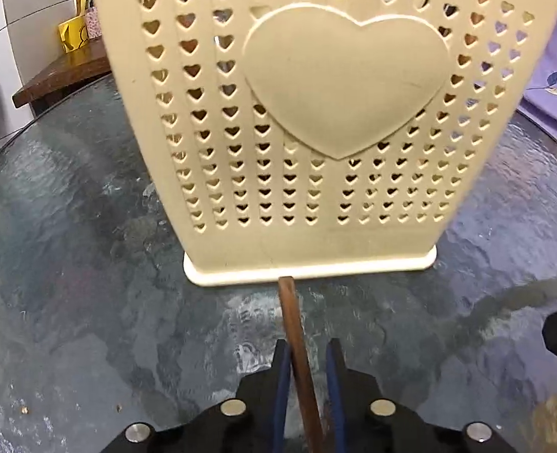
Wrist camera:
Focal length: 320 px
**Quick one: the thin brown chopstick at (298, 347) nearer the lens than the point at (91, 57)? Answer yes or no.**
yes

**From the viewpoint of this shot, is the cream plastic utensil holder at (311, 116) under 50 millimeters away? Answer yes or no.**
no

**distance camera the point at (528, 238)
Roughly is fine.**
roughly 176 millimeters

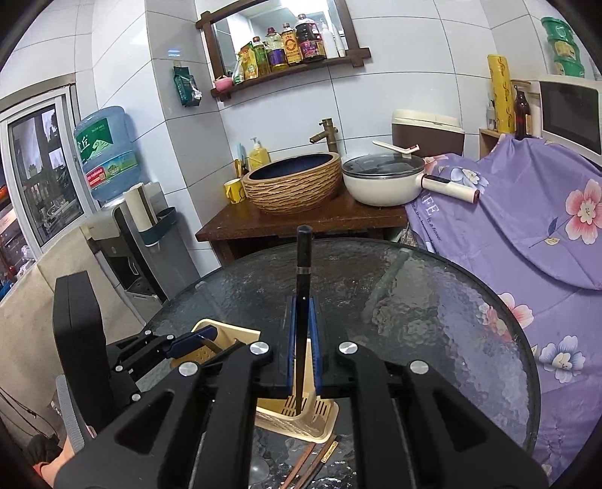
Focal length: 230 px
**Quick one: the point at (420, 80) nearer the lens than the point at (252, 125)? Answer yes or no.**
yes

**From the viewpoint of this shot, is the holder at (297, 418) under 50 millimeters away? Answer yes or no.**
no

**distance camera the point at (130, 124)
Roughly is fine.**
roughly 738 millimeters

